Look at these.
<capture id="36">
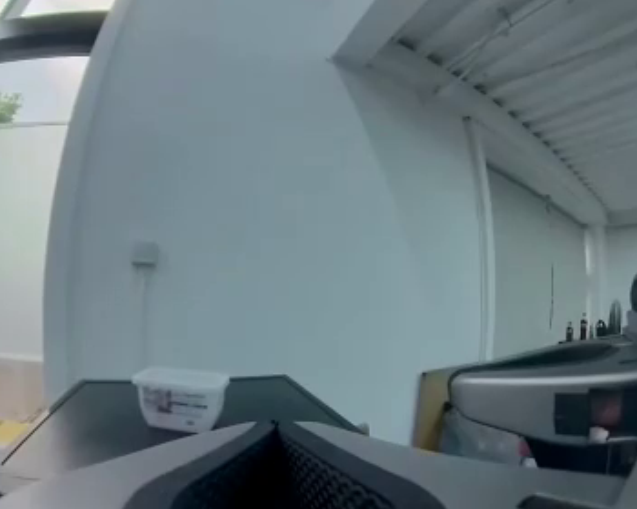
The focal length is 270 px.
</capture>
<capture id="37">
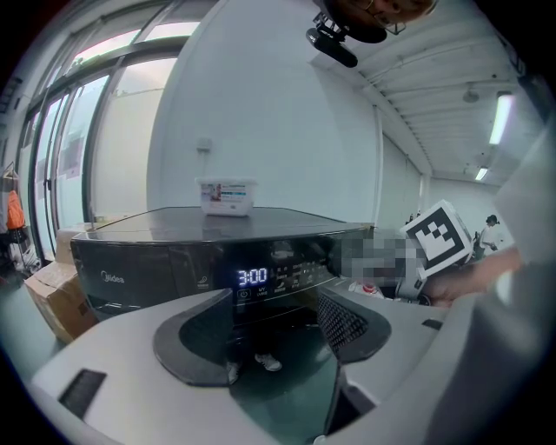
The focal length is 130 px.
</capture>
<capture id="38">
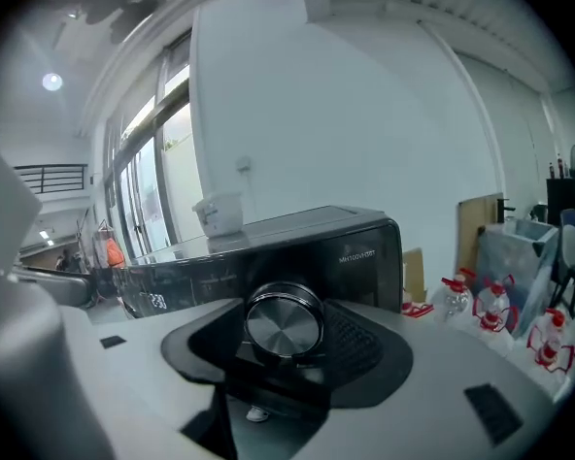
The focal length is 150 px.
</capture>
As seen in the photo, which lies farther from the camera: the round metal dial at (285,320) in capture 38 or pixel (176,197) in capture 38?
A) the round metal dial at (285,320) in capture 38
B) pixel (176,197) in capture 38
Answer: B
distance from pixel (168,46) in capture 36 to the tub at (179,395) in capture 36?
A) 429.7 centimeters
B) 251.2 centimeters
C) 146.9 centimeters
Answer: C
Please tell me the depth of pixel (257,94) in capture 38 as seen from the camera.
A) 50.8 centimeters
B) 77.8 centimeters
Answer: B
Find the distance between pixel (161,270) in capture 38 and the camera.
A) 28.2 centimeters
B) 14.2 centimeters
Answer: B
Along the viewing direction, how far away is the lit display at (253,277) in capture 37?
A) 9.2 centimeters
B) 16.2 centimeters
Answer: B
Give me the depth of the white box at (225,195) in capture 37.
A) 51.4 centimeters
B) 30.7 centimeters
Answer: B
